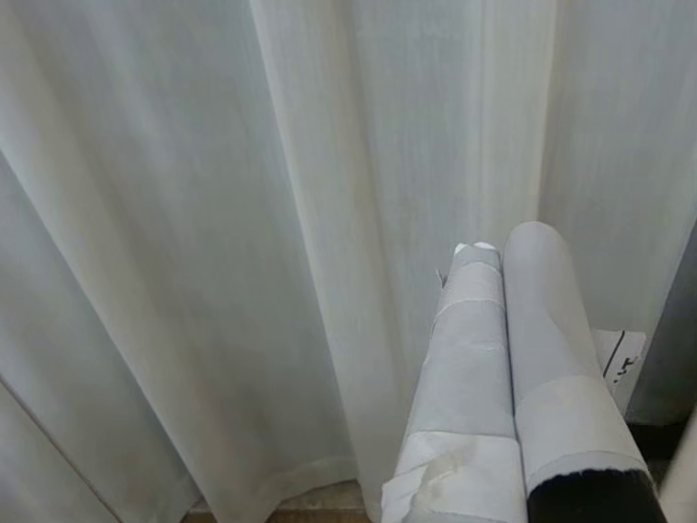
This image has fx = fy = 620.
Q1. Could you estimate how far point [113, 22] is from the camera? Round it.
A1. Approximately 0.49 m.

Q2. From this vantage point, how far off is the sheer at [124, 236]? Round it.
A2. Approximately 0.62 m.

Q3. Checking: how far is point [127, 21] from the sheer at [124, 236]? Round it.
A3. Approximately 0.21 m.

